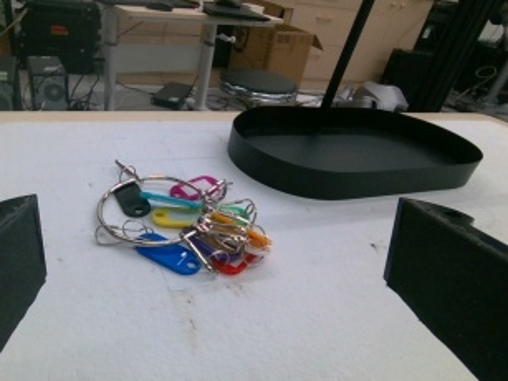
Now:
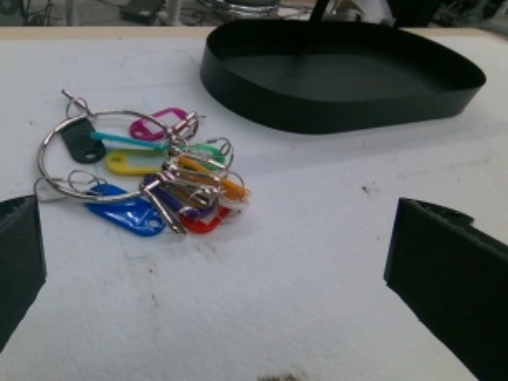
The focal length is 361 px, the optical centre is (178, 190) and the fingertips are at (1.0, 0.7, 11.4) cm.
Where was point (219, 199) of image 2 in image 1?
[245, 246]
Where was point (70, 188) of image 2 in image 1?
[123, 234]
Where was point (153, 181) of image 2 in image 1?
[190, 231]
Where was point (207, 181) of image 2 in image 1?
[235, 232]
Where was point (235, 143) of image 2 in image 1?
[258, 204]
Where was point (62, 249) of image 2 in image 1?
[117, 281]
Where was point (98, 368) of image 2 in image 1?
[148, 372]
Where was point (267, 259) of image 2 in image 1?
[286, 298]
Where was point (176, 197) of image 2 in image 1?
[209, 245]
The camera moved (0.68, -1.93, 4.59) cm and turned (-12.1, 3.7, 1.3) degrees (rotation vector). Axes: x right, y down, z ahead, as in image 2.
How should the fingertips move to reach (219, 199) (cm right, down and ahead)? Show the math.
Same point in image 1: (245, 246)
Lens distortion: small
With the camera's turn undone = (245, 246) rotated by (12.1, -3.7, -1.3) degrees = (221, 168)
Disparity in y = 168 - 199 = -31 px
Pixels from centre = 168 - 190 = -22 px
Depth = (focal length * move down - pixels from centre * move ahead) / disparity = (361 * (-1.93) - (-22) * 4.59) / (-31) = (-696.73 - (-100.98)) / (-31) = -595.75 / (-31) = 19.2 cm
Right of the camera = (x - centre x) * depth / focal length = (219 - 178) * 19.2 / 361 = 2.2 cm
Down from the camera = (y - centre y) * depth / focal length = (199 - 190) * 19.2 / 361 = 0.5 cm
From the fingertips = (right, down, depth) - fingertips = (2.2, 0.5, 19.2) - (1.0, 0.7, 11.4) = (1.2, -0.2, 7.8) cm
Between the fingers? no
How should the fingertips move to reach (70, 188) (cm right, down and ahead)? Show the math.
Same point in image 1: (123, 234)
Lens distortion: small
With the camera's turn undone = (123, 234) rotated by (12.1, -3.7, -1.3) degrees = (99, 159)
Disparity in x = 99 - 70 = 29 px
Pixels from centre = 99 - 178 = -79 px
Depth = (focal length * move right - pixels from centre * move ahead) / disparity = (361 * 0.68 - (-79) * 4.59) / 29 = (245.48 - (-362.61)) / 29 = 608.09 / 29 = 21.0 cm
Right of the camera = (x - centre x) * depth / focal length = (70 - 178) * 21.0 / 361 = -6.3 cm
Down from the camera = (y - centre y) * depth / focal length = (188 - 190) * 21.0 / 361 = -0.1 cm
From the fingertips = (right, down, depth) - fingertips = (-6.3, -0.1, 21.0) - (1.0, 0.7, 11.4) = (-7.3, -0.8, 9.6) cm
Between the fingers? no
